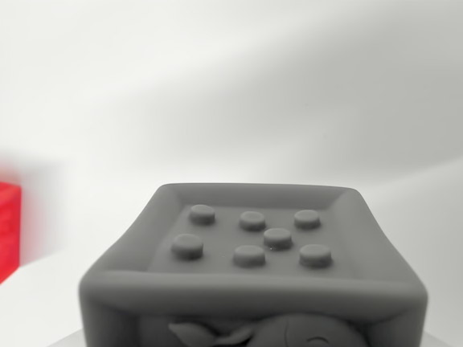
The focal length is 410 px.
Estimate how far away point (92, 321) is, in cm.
7.1
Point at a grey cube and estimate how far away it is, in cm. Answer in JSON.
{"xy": [253, 297], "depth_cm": 6.9}
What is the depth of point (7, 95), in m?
0.22
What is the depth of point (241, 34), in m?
0.21
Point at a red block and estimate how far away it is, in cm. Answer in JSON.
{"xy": [8, 229], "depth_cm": 22.8}
